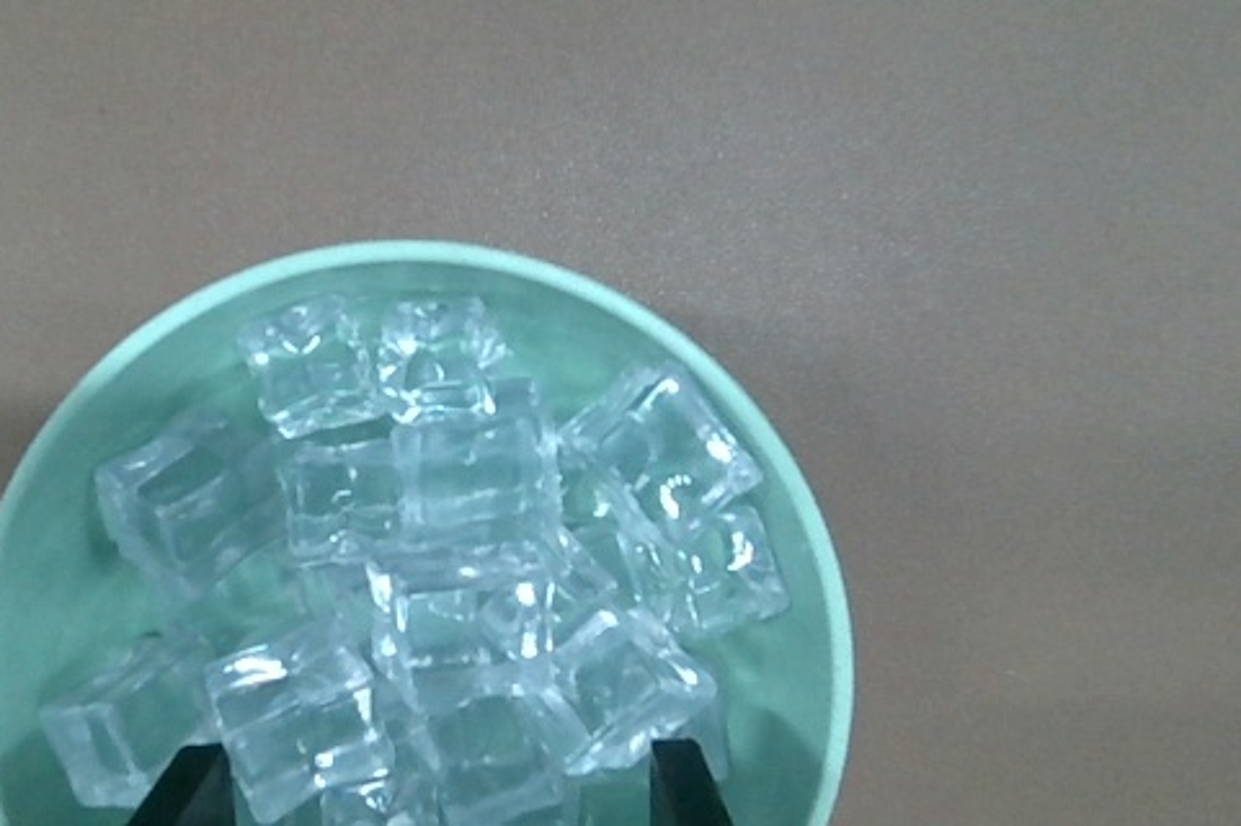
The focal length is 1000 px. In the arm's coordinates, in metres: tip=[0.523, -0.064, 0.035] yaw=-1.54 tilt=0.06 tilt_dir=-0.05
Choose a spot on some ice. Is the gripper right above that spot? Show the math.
Ice: at (437, 623)
Going straight down, the gripper lands at: (442, 768)
Offset right in the picture ≈ 0.000 m
Offset up in the picture ≈ 0.025 m
Picture right, in the arm's axes = (cos(yaw), sin(yaw)) = (cos(-1.54), sin(-1.54)) = (0.031, -1.000)
Picture up, in the arm's axes = (-sin(yaw), cos(yaw)) = (1.000, 0.031)
Move = offset right · picture right + offset up · picture up = 0.000 · (0.031, -1.000) + 0.025 · (1.000, 0.031) = (0.025, 0.001) m
New position = tip + move = (0.523, -0.064) + (0.025, 0.001) = (0.548, -0.063) m
Length of the move = √(0.025² + 0.001²) = 0.025 m
Lined up (within 0.02 m)? 0.025 ≥ 0.02, so no
